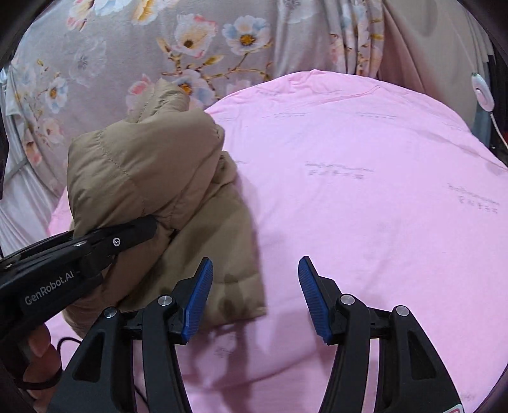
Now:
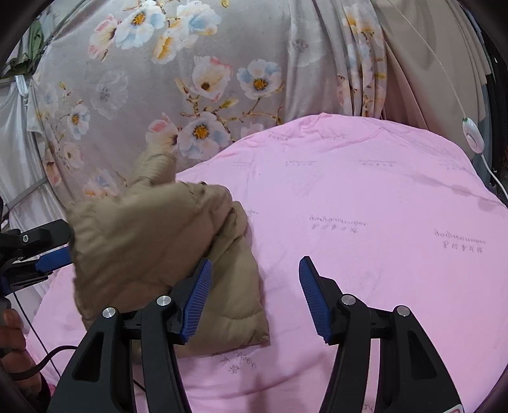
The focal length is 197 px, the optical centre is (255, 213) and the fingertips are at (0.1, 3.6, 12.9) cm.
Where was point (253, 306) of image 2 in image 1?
[247, 266]
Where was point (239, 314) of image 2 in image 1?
[233, 278]
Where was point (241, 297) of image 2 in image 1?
[234, 257]
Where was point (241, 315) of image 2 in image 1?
[235, 278]
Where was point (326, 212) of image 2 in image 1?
[324, 159]
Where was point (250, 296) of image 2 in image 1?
[244, 255]
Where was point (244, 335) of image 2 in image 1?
[238, 305]
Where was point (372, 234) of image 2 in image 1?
[380, 181]
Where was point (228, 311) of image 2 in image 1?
[221, 275]
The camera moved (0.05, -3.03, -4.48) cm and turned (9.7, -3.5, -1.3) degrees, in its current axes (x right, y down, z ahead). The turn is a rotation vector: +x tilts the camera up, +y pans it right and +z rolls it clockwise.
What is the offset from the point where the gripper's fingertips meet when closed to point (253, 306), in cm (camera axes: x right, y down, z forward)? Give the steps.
Match in image 1: (247, 266)
Lens distortion: small
Corrected for the turn = (247, 266) rotated by (-9.7, 3.5, 1.3) degrees = (257, 304)
Parallax in x = 257 - 253 = 4 px, too small to triangulate
Depth by eye ~ 19.1 cm
Right of the camera ~ -0.2 cm
Down from the camera ~ 9.8 cm
From the fingertips = (right, down, depth) - fingertips = (-0.2, 9.8, 19.1) - (0.1, 3.6, 12.9) = (-0.3, 6.2, 6.2) cm
Would closing now pinch that exact spot? no
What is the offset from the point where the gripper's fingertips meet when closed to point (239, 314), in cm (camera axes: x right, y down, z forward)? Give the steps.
Match in image 1: (233, 278)
Lens distortion: too large to triangulate
Depth by eye ~ 18.3 cm
Right of the camera ~ -1.6 cm
Down from the camera ~ 10.5 cm
From the fingertips = (right, down, depth) - fingertips = (-1.6, 10.5, 18.3) - (0.1, 3.6, 12.9) = (-1.7, 6.9, 5.4) cm
Would closing now pinch that exact spot? no
